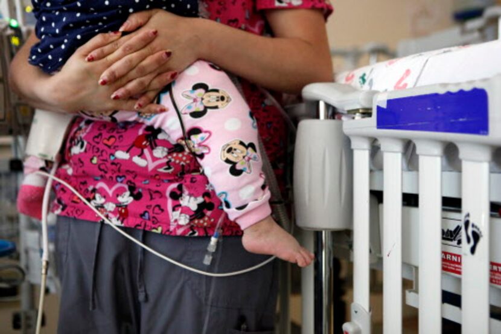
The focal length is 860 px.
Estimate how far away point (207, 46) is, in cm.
154.1
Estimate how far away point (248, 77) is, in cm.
161.1
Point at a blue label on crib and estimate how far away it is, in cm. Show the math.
Location: (437, 113)
Opposite edges: (377, 115), (488, 111)
Apparent size = √((488 − 377)² + (115 − 111)²) = 111 px
Actual size ≈ 16.0 cm
Distance from the camera = focal length × actual size ÷ apparent size = 860 × 16.0 ÷ 111 = 124.0 cm
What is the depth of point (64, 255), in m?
1.667
